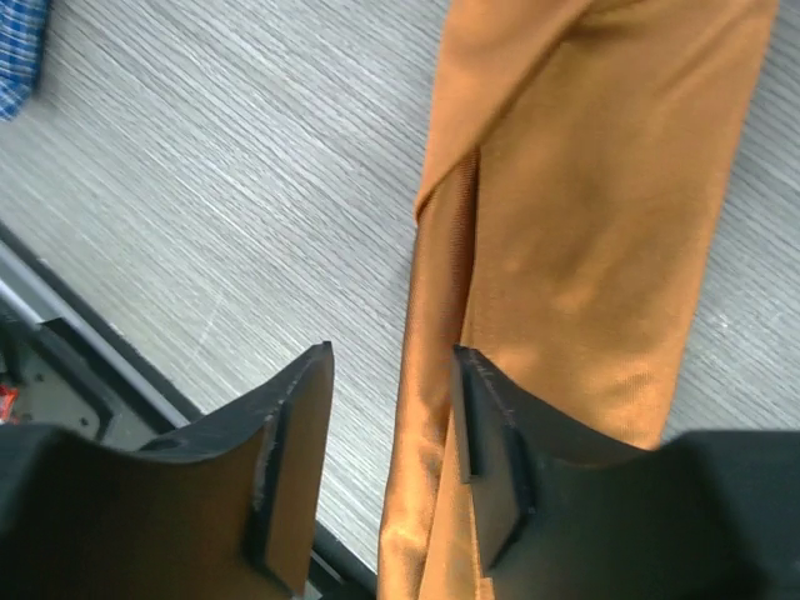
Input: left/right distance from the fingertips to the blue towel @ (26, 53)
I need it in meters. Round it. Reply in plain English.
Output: The lateral move that lines the hand up with the blue towel @ (26, 53) is 0.16m to the left.
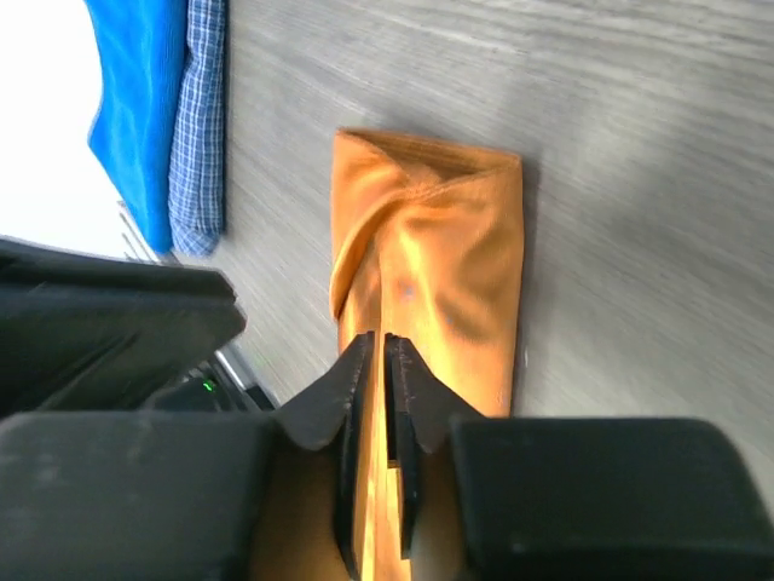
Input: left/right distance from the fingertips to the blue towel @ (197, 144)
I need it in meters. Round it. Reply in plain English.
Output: The lateral move that lines the hand up with the blue towel @ (197, 144) is 0.12m to the left.
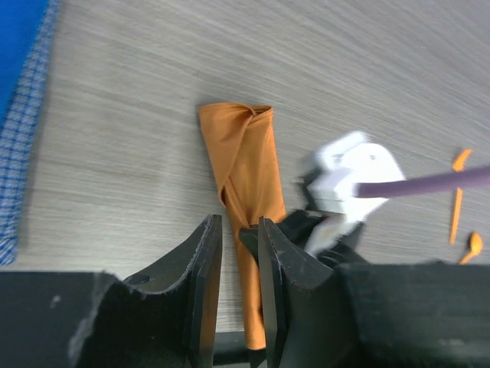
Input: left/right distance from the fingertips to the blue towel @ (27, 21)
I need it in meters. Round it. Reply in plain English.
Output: The lateral move that lines the hand up with the blue towel @ (27, 21) is 0.15m to the left.
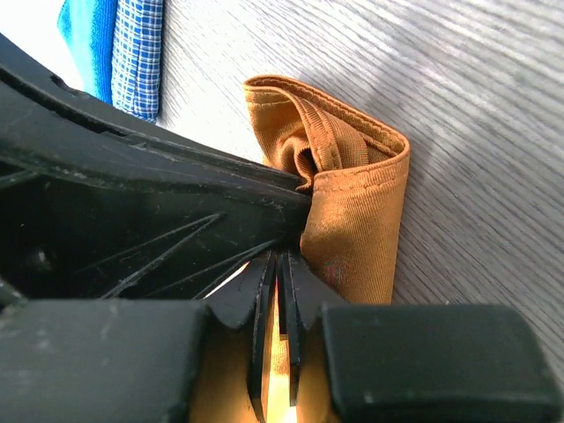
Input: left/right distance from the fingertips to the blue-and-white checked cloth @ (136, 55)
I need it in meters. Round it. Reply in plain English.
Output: The lateral move that lines the hand up with the blue-and-white checked cloth @ (136, 55) is 0.10m to the left.
